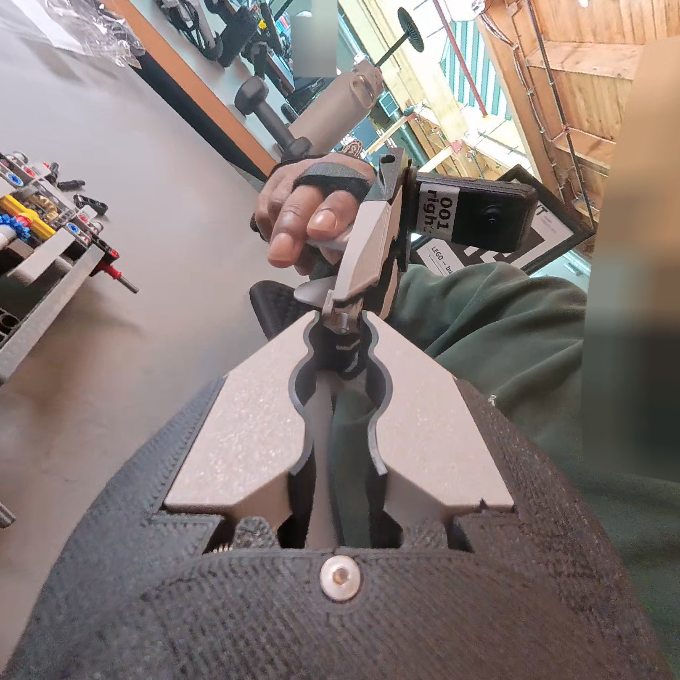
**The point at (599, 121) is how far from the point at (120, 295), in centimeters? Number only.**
564.3

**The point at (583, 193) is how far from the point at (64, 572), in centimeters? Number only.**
649.1

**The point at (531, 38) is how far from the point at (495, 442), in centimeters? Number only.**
594.5

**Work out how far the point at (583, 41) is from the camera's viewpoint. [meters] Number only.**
3.716

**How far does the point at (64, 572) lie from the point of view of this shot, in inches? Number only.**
2.1

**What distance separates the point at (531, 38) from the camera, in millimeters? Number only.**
4162

